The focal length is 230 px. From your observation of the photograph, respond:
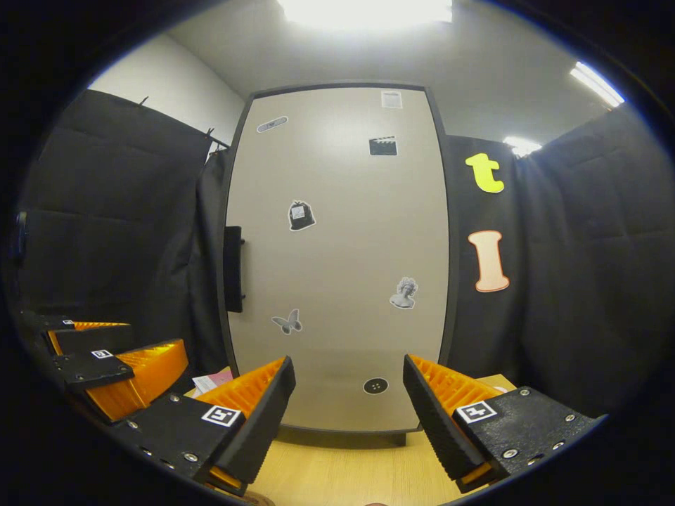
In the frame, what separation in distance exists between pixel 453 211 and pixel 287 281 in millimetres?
276

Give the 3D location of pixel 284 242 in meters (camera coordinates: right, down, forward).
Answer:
(-0.080, -0.018, 0.333)

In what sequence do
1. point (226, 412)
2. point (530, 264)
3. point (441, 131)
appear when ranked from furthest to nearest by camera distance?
point (530, 264)
point (441, 131)
point (226, 412)

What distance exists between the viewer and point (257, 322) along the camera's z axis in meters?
0.334

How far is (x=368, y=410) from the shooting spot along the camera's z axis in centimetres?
31.1

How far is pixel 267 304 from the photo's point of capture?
333 millimetres

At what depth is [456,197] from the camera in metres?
0.296

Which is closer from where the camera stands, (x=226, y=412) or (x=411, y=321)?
(x=226, y=412)

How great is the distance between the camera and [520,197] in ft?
2.614

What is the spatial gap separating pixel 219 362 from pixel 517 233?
155.0 centimetres

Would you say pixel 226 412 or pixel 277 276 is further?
pixel 277 276

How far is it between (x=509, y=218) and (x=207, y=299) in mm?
1457

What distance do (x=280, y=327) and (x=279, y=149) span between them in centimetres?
33.5

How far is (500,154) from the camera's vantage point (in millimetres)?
836

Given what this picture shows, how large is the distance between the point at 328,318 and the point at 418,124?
1.291ft

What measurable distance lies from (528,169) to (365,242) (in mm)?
1093

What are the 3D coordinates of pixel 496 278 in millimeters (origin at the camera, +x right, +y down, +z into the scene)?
(677, 121, 787)

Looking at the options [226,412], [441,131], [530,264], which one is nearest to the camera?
[226,412]

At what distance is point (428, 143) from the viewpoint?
0.307 meters

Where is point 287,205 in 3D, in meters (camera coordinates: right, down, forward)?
(-0.078, -0.083, 0.335)

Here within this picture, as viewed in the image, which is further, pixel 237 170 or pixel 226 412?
pixel 237 170

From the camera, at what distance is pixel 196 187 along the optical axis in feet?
3.462

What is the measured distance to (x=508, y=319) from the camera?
2.516ft
